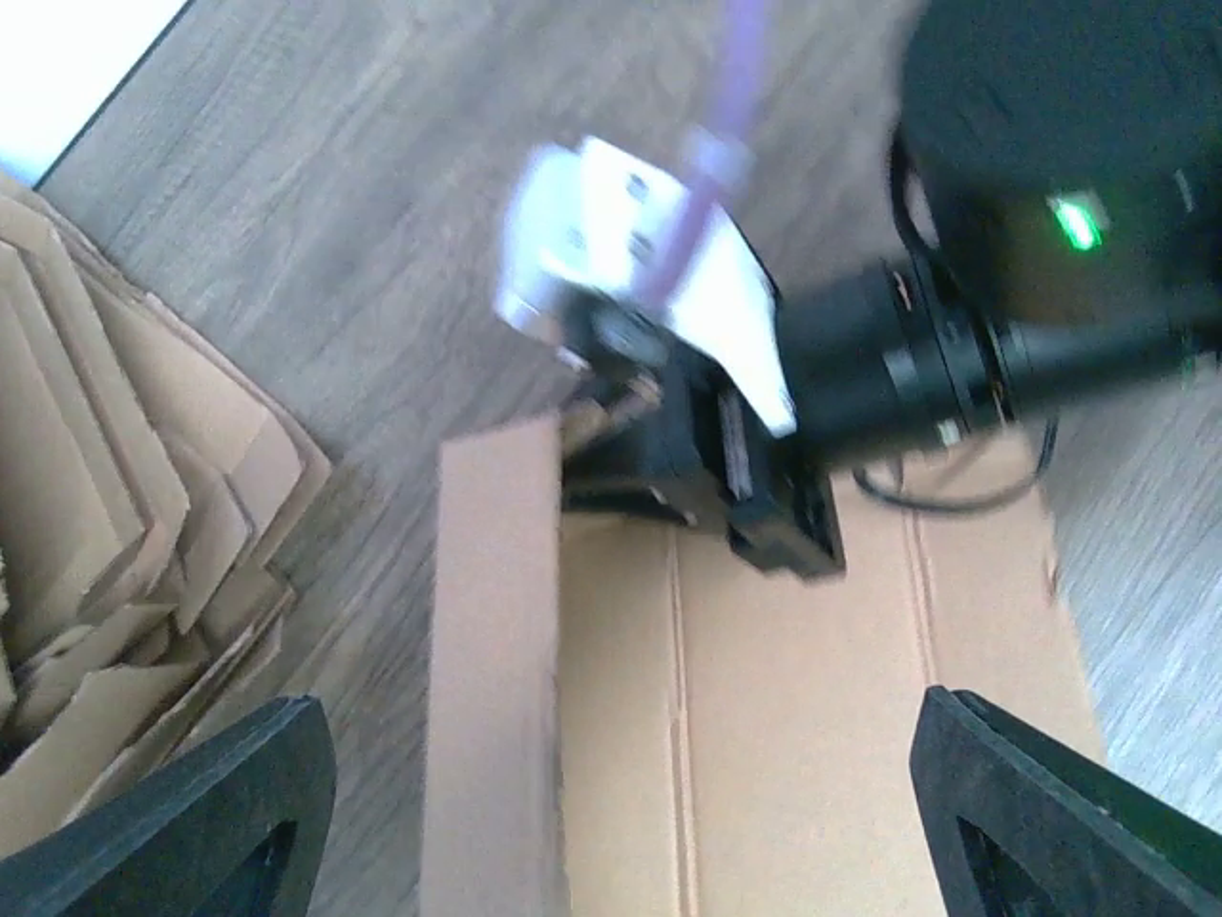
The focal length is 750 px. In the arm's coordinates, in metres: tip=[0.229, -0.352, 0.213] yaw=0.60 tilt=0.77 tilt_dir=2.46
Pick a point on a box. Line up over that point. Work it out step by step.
Box: at (673, 726)
Spot straight below the gripper: (766, 705)
Gap right in the picture ≈ -0.036 m
Gap up in the picture ≈ -0.008 m
Picture right, in the arm's axes = (cos(yaw), sin(yaw)) = (cos(0.60), sin(0.60)) = (0.825, 0.565)
Picture up, in the arm's axes = (-sin(yaw), cos(yaw)) = (-0.565, 0.825)
Move = gap right · picture right + gap up · picture up = -0.036 · (0.825, 0.565) + (-0.008) · (-0.565, 0.825) = (-0.025, -0.027) m
Target = tip + move = (0.229, -0.352) + (-0.025, -0.027) = (0.204, -0.379) m
Length of the move = √((-0.025)² + (-0.027)²) = 0.037 m
Lined up before moving (within 0.02 m)? 0.037 ≥ 0.02, so no
